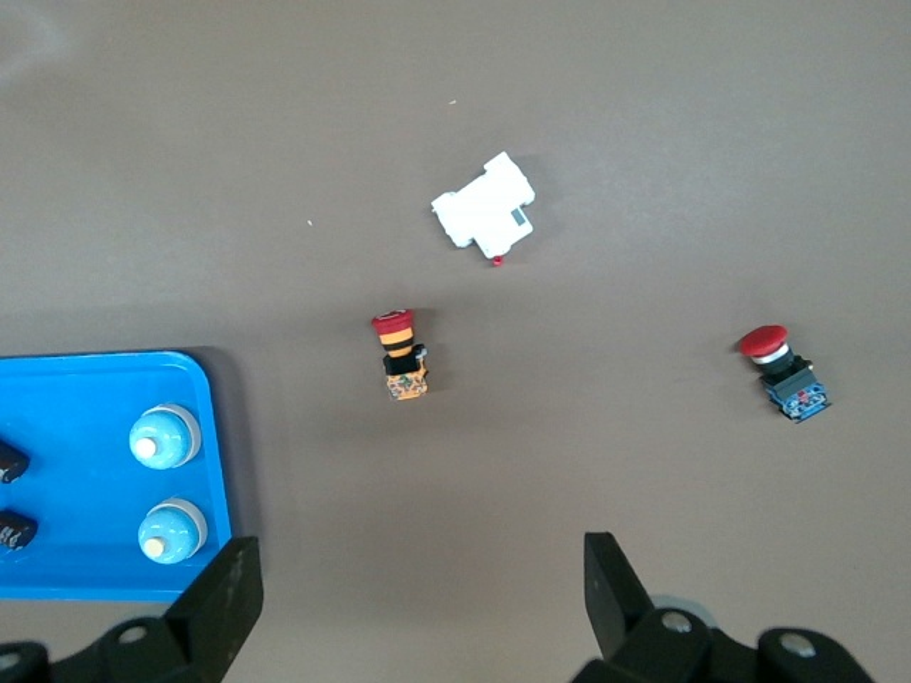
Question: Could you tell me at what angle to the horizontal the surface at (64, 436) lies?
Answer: ~0°.

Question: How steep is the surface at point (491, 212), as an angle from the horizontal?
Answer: ~1°.

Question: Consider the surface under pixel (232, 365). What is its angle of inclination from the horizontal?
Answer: ~0°.

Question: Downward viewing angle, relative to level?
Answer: ~77°.

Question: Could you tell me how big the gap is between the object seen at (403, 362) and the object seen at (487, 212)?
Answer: ~2.8 inches.

